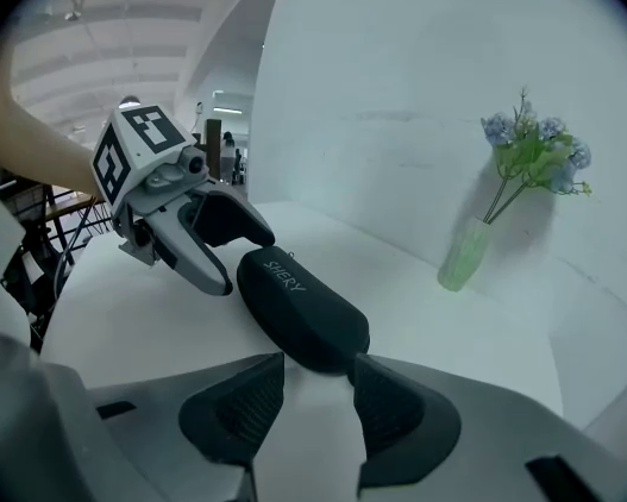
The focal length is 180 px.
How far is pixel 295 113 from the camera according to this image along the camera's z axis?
54.4 centimetres

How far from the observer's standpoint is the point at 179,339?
0.465ft

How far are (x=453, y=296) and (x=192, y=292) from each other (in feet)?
1.28

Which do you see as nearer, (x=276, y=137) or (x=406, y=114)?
(x=406, y=114)

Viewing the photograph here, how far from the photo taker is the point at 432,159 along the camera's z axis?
0.964ft

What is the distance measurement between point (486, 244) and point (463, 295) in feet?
0.32

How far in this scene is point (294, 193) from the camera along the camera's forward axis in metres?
0.63

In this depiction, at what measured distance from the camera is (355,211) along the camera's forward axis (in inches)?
17.86

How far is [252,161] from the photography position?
2.730 ft

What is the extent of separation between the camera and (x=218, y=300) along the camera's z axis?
0.20m

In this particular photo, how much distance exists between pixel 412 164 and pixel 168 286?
18.61 inches

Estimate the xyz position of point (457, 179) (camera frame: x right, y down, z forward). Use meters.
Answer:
(0.261, -0.138, 0.267)

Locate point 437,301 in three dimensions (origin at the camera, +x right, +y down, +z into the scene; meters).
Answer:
(0.186, 0.073, 0.230)

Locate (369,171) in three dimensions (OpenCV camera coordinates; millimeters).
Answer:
(131, -190, 402)

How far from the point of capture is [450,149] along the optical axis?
0.864ft

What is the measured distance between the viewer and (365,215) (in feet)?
1.42

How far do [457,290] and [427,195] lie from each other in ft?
0.62

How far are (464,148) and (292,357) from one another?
1.369 feet

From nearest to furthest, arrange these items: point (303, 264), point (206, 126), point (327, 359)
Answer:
1. point (327, 359)
2. point (303, 264)
3. point (206, 126)

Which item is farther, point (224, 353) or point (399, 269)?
point (399, 269)

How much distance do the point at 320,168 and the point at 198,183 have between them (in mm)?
413

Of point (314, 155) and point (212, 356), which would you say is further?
point (314, 155)

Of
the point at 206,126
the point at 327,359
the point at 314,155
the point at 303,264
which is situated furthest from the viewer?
the point at 206,126
